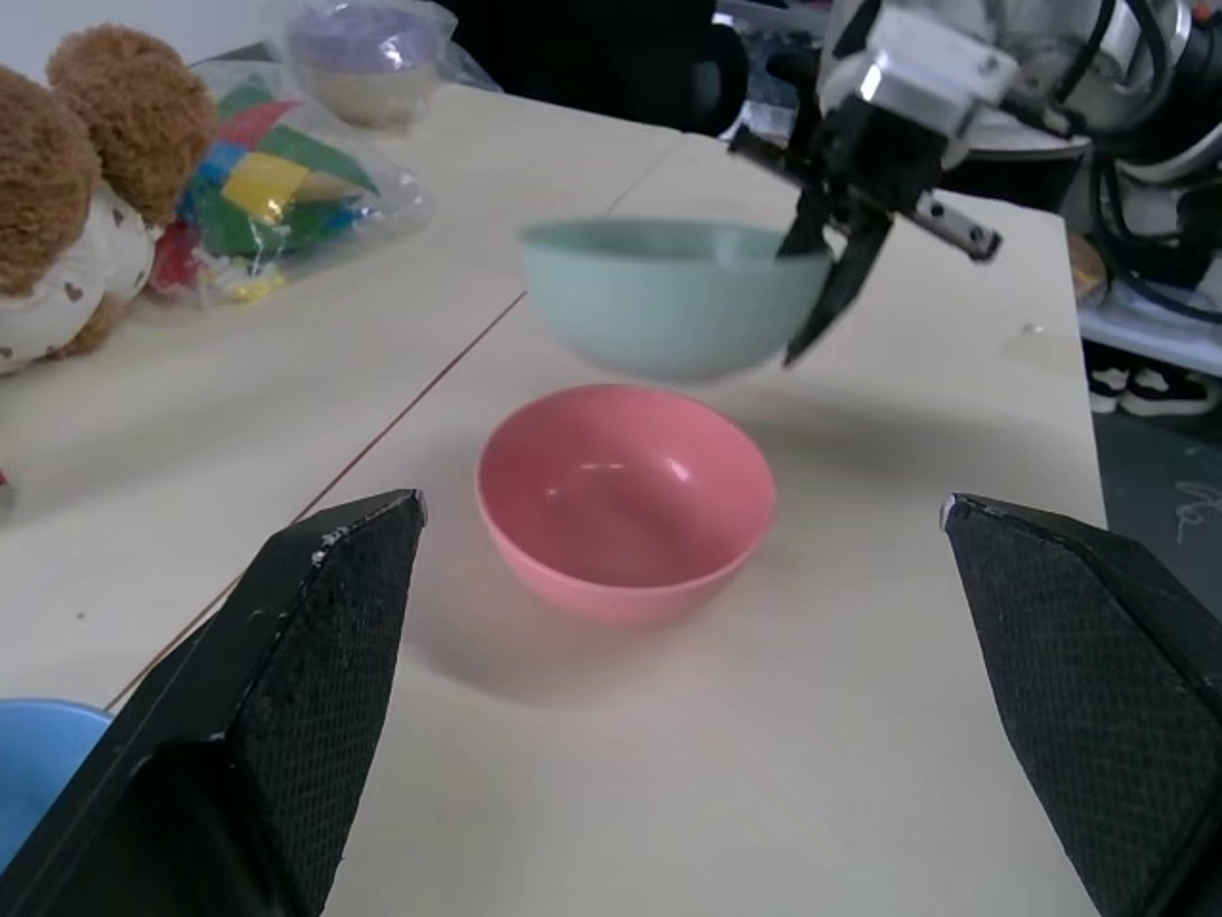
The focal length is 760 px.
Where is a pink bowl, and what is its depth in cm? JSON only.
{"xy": [623, 499], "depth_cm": 36.0}
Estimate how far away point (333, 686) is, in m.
0.07
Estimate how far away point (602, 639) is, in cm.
30.8
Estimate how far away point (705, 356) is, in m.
0.29
